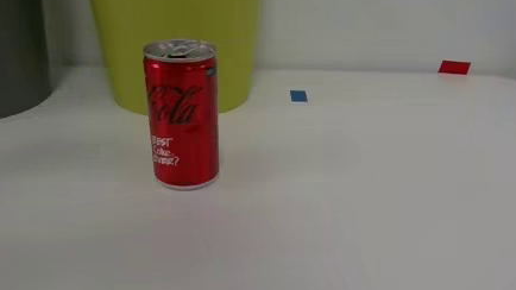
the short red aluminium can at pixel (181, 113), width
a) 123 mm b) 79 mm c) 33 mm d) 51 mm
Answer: d)
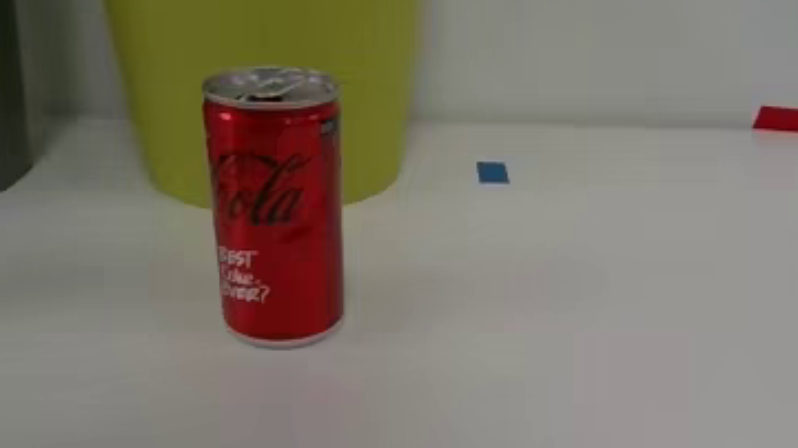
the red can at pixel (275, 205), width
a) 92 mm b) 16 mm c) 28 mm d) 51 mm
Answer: d)
